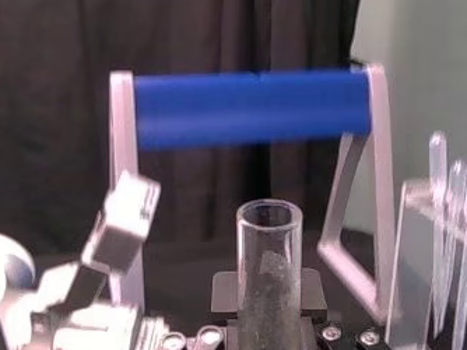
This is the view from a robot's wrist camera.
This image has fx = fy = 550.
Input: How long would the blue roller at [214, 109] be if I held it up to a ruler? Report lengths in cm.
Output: Roughly 25.6 centimeters.
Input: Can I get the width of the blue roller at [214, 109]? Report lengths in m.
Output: Probably around 0.073 meters.
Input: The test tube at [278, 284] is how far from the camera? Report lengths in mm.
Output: That's 146 millimeters.
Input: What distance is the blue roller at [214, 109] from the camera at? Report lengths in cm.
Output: The camera is 56.3 centimeters from the blue roller at [214, 109].
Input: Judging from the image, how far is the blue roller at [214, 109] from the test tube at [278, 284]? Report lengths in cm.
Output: ~42.0 centimeters
